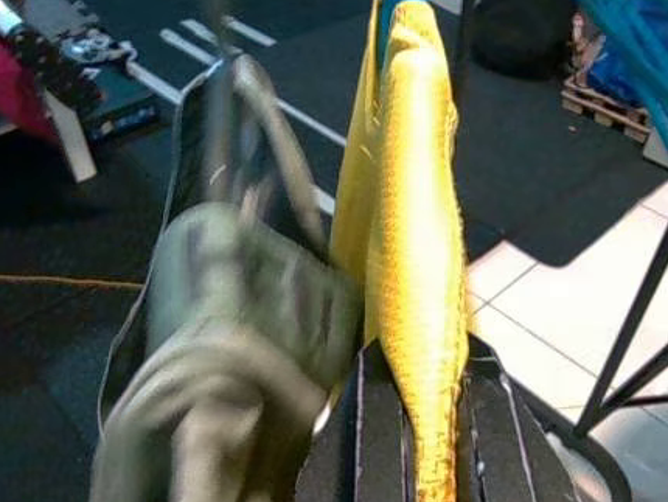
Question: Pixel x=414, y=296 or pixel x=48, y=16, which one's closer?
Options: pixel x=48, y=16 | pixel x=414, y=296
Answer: pixel x=414, y=296

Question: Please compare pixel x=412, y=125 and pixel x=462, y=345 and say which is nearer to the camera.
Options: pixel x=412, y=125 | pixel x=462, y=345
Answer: pixel x=462, y=345

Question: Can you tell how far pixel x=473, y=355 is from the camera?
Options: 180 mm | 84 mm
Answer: 84 mm

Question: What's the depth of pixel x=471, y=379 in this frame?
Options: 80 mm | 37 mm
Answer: 80 mm

